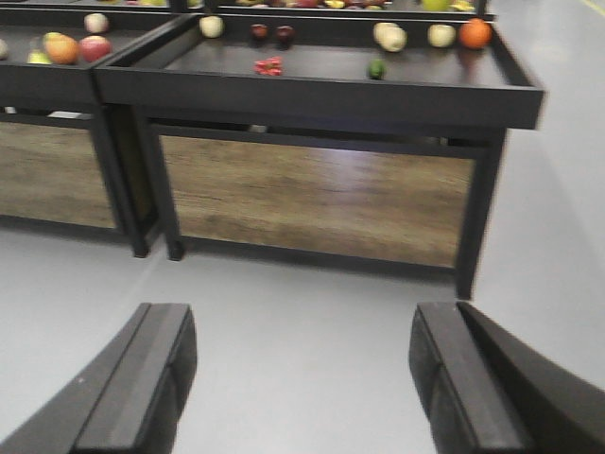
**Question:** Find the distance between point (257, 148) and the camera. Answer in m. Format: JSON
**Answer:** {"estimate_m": 1.38}

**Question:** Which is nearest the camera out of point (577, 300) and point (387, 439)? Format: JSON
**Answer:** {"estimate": "point (387, 439)"}

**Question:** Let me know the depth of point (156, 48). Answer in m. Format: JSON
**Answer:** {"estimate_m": 1.51}

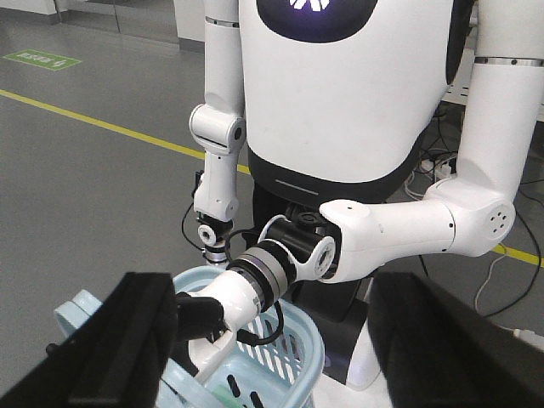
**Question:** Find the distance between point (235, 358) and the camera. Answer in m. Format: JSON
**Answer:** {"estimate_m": 0.64}

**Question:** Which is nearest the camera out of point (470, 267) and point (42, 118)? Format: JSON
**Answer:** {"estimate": "point (470, 267)"}

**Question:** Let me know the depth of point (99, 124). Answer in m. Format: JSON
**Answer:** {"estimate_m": 2.72}

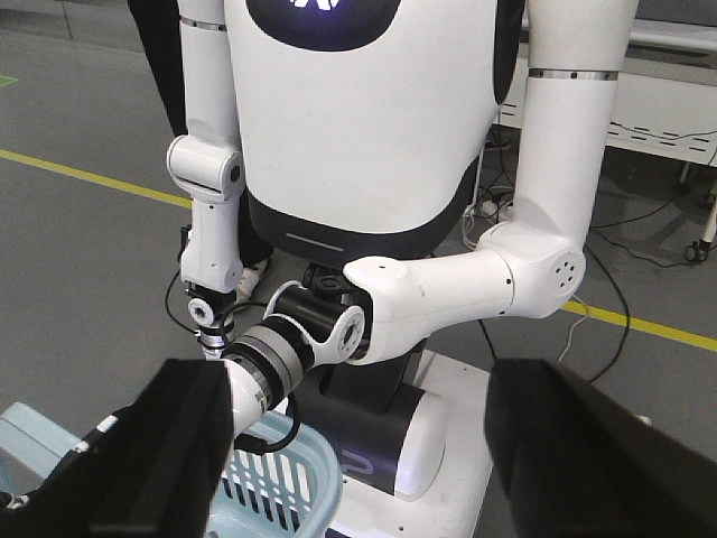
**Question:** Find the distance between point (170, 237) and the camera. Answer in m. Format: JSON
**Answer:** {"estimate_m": 2.11}

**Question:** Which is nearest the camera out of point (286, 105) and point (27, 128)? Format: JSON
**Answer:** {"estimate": "point (286, 105)"}

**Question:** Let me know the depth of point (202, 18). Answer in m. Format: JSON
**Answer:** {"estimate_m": 0.67}

